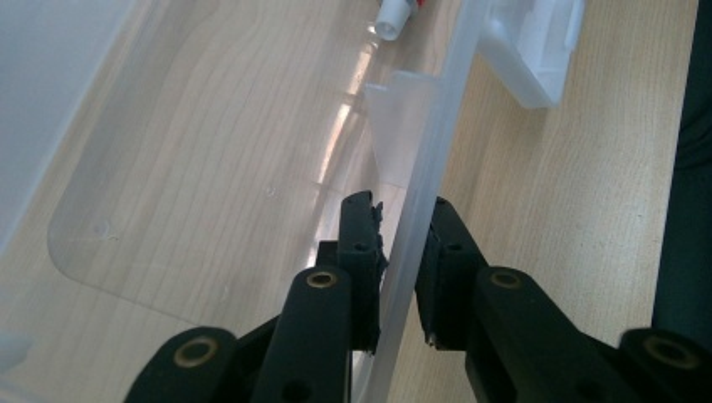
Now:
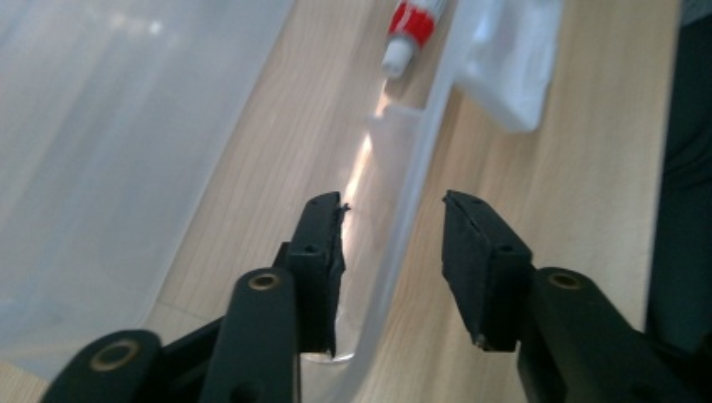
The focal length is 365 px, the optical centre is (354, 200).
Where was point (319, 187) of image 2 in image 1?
[303, 164]
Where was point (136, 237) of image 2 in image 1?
[91, 221]
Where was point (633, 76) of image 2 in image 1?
[653, 45]
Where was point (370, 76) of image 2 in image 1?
[360, 37]
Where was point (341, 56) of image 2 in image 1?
[327, 13]
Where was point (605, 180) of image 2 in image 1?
[617, 162]
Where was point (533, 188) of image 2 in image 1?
[540, 170]
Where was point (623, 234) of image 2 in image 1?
[634, 221]
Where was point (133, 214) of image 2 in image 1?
[86, 194]
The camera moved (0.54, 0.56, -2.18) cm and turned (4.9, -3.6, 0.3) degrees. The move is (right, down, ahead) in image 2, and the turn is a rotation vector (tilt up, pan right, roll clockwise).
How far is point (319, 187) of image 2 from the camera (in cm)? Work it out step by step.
Same point in image 1: (303, 164)
Lens distortion: small
Without the rotation = (303, 164) rotated by (-4.9, 3.6, -0.3) degrees = (326, 196)
Disparity in y = 196 - 187 = 9 px, too small to triangulate
Depth by eye ≈ 20.5 cm
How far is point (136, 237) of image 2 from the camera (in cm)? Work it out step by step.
Same point in image 1: (91, 221)
Lens distortion: small
Without the rotation = (91, 221) rotated by (-4.9, 3.6, -0.3) degrees = (123, 252)
Disparity in y = 252 - 237 = 15 px
Pixels from centre = 252 - 200 = 52 px
Depth = (focal length * move down - pixels from centre * move ahead) / disparity = (365 * 0.56 - 52 * (-2.18)) / 15 = (204.4 - (-113.36)) / 15 = 317.76 / 15 = 21.2 cm
